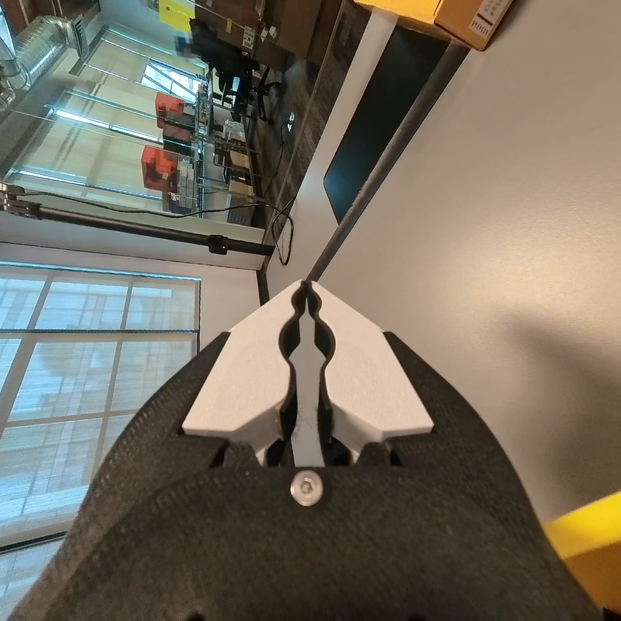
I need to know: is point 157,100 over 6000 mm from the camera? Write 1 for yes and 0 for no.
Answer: 0
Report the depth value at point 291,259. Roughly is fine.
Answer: 46 cm
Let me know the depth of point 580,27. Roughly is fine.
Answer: 13 cm
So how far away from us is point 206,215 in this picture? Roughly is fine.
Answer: 360 cm
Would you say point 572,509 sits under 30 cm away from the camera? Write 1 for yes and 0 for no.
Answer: 1
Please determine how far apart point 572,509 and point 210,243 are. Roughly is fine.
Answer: 58 cm
